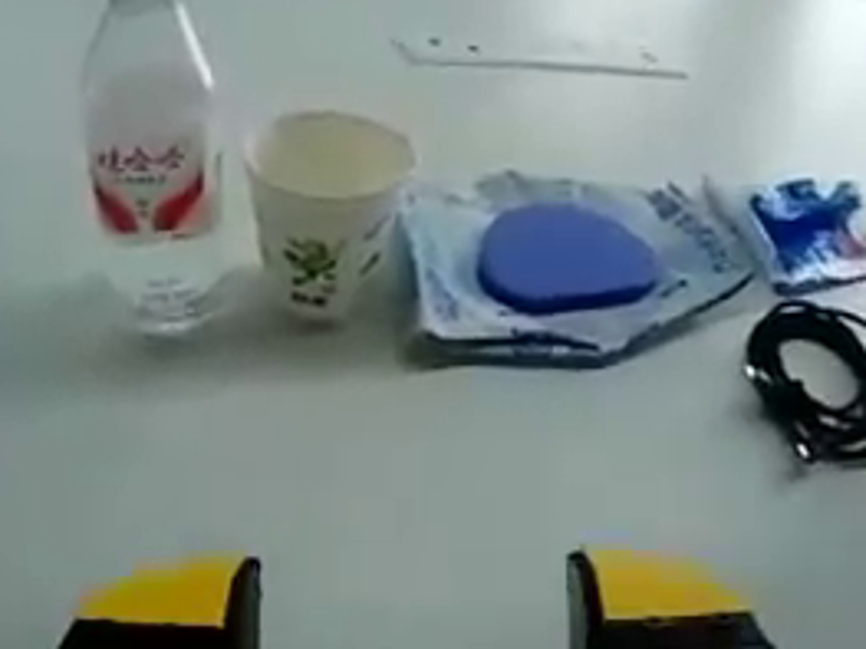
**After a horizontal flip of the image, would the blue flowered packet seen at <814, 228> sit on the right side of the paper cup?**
No.

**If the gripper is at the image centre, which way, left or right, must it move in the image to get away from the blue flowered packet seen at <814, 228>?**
Left.

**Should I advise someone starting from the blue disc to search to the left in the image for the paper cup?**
Yes.

